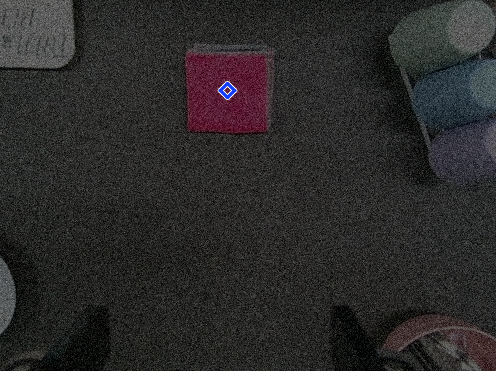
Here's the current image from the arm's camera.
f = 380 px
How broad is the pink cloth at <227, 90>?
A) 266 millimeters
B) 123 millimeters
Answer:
B
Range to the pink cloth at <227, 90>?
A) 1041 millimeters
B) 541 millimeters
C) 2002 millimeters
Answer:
B
